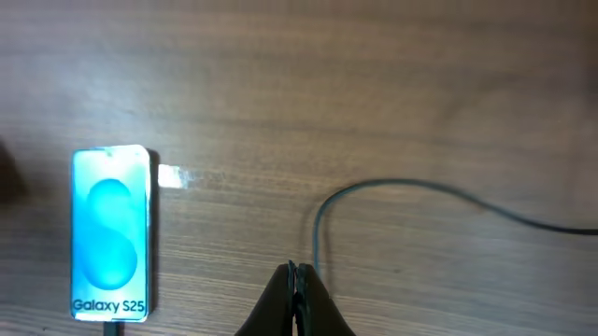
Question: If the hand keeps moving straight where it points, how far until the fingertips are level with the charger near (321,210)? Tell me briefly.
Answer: Looking down the gripper's axis, the fingertips are behind the charger near (321,210) by 14.6cm.

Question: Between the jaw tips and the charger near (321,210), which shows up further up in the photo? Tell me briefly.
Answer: The charger near (321,210) is further up in the photo.

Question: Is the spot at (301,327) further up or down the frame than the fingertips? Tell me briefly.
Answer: The spot at (301,327) is further down in the frame.

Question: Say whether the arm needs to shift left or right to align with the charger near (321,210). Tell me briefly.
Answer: The lateral correction needed for the charger near (321,210) is to the right.

